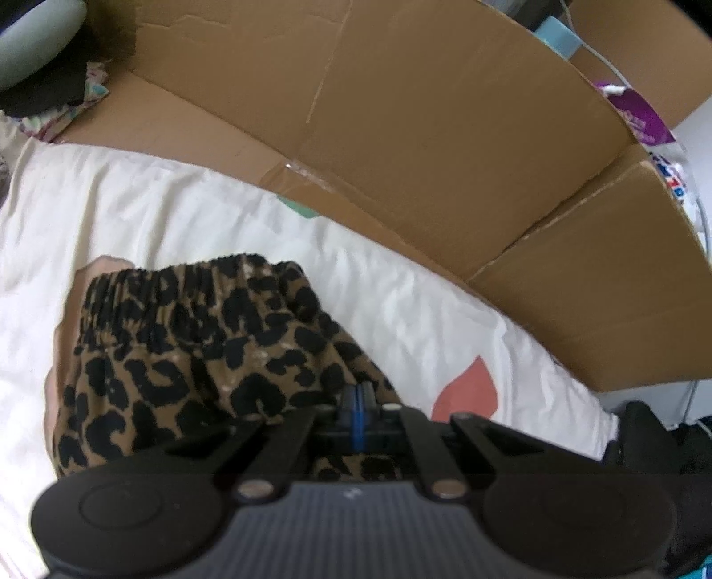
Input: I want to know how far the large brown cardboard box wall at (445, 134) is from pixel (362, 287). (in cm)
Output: around 13.4cm
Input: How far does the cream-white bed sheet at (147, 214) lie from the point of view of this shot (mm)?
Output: around 197mm
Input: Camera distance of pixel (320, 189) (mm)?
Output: around 291mm
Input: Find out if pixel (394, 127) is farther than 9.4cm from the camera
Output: yes
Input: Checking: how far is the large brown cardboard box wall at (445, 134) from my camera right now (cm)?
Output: around 20.9cm
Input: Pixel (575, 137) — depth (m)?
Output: around 0.157m
